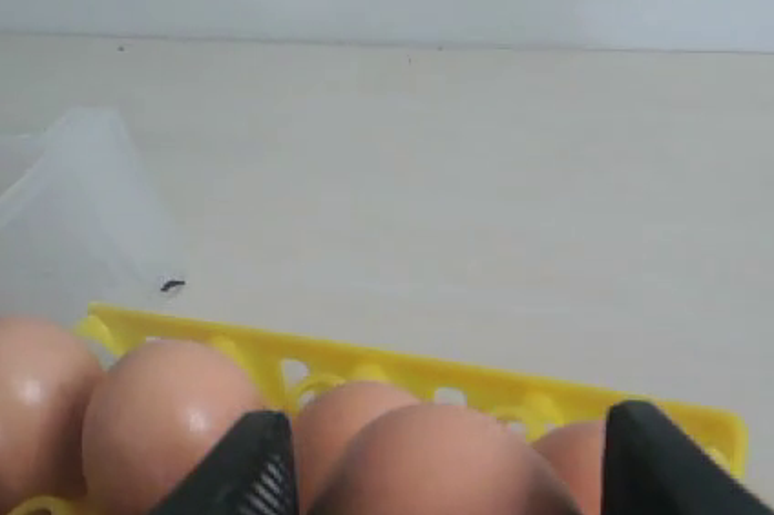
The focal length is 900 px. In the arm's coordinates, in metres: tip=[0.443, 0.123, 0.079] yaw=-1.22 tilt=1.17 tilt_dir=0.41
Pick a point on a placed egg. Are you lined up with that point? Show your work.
Placed egg: at (13, 378)
Going straight down, the gripper lands at: (446, 477)
Gap right in the image ≈ -0.105 m
Gap up in the image ≈ 0.063 m
Image right, in the arm's axes = (cos(yaw), sin(yaw)) = (cos(-1.22), sin(-1.22)) = (0.344, -0.939)
Image up, in the arm's axes = (-sin(yaw), cos(yaw)) = (0.939, 0.344)
Move = gap right × image right + gap up × image up = -0.105 × (0.344, -0.939) + 0.063 × (0.939, 0.344) = (0.023, 0.120) m
Goal = tip + move = (0.443, 0.123) + (0.023, 0.120) = (0.466, 0.243) m
Length of the move = √(0.023² + 0.120²) = 0.122 m
Lined up (within 0.02 m)? 0.122 ≥ 0.02, so no
